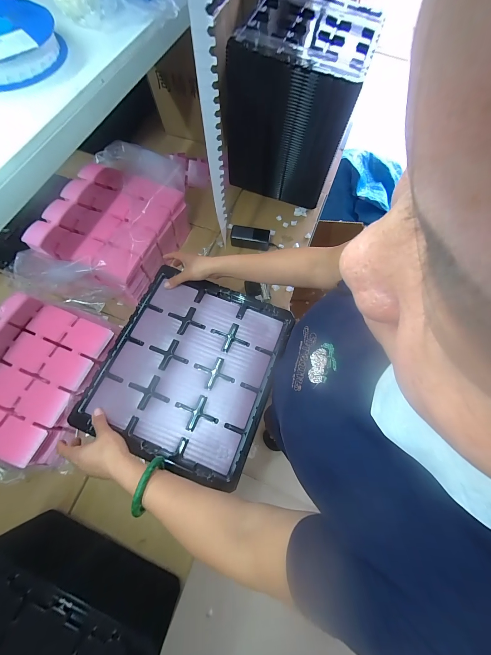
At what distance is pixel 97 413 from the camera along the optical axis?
0.51m

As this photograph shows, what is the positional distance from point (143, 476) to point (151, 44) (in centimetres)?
81.0

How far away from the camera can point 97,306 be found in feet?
2.29

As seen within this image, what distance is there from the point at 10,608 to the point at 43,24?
0.95m

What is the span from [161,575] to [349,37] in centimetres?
131.6

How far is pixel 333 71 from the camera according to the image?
538mm

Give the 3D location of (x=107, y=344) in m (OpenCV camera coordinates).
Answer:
(-0.329, 0.036, 0.636)

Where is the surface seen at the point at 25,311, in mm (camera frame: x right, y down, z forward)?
(-530, -42, 647)

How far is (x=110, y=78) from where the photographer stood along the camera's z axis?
1.483 feet

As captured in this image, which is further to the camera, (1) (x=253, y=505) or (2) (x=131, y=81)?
(2) (x=131, y=81)

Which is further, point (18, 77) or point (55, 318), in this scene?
point (55, 318)

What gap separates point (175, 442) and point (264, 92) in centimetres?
81.9

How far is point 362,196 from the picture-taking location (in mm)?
1419

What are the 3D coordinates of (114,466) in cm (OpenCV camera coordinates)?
(-20.3, 21.4, 42.7)

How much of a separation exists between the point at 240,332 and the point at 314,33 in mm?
755

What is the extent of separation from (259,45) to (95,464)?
0.93 m

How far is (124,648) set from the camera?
42.4 centimetres

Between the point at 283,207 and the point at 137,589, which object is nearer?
the point at 137,589

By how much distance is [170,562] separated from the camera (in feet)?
1.99

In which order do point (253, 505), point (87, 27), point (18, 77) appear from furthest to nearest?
point (87, 27) → point (18, 77) → point (253, 505)

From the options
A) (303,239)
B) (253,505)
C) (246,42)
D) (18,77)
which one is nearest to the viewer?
(253,505)

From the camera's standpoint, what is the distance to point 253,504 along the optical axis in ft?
1.21

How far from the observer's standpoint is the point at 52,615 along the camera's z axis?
1.428ft
